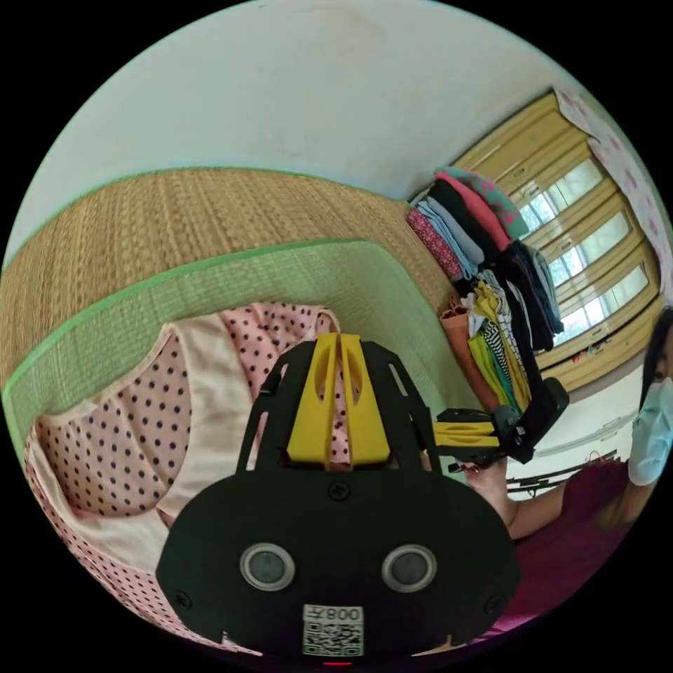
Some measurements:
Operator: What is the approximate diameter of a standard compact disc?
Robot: A standard compact disc is approximately 12 centimetres in diameter.
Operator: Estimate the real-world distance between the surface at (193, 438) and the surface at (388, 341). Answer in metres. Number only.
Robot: 0.382
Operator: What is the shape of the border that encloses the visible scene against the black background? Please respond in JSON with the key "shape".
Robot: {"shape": "circle"}
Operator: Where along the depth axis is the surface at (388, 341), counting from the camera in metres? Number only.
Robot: 0.418
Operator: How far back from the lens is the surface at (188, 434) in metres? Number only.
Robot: 0.168
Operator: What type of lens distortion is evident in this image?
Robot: Strong circular fisheye distortion
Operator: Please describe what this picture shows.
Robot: A fisheye view shows a black and yellow gripper over a polka-dot garment on a green mat, with stacks of folded clothes and a person wearing a face mask to the right.
